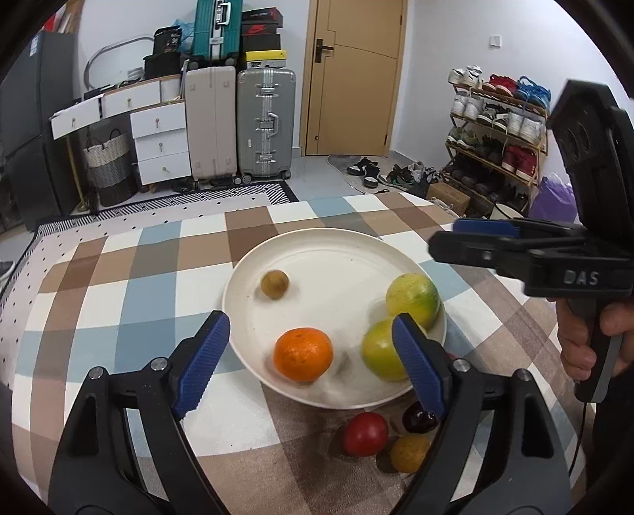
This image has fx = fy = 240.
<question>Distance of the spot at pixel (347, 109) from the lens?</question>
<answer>about 86.8 in</answer>
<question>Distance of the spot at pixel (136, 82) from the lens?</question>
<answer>about 44.0 in</answer>
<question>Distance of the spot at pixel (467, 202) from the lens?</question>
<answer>about 59.0 in</answer>
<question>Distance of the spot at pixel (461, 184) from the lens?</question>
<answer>about 62.0 in</answer>
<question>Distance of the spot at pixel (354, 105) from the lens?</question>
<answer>about 86.5 in</answer>
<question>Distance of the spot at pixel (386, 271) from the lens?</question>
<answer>about 12.2 in</answer>
